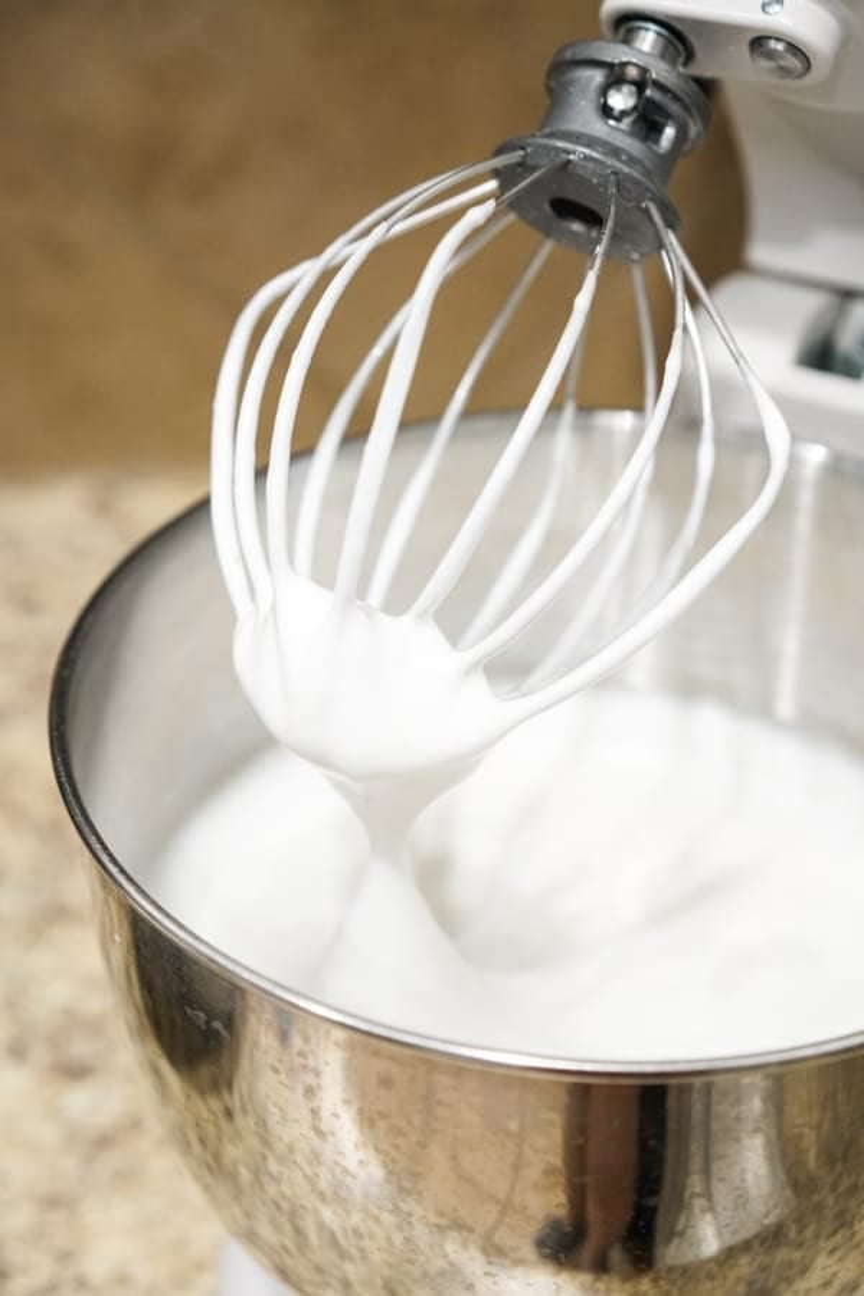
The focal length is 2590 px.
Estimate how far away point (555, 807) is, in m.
0.67
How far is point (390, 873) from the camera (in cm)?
55.7
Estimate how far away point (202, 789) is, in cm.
66.9
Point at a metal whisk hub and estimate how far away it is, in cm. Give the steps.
Pixel: (608, 141)
Endpoints: (559, 242), (660, 35)
Size in the image = √((660 − 559)² + (242 − 35)²) = 230 px
Real size ≈ 4.5 cm
Depth = focal length × real size / size in the image = 2590 × 4.5 / 230 = 50.7 cm
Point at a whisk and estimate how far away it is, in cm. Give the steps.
Pixel: (350, 619)
Endpoints: (321, 763), (667, 32)
Size in the image = √((667 − 321)² + (763 − 32)²) = 809 px
Real size ≈ 16.2 cm
Depth = focal length × real size / size in the image = 2590 × 16.2 / 809 = 51.9 cm
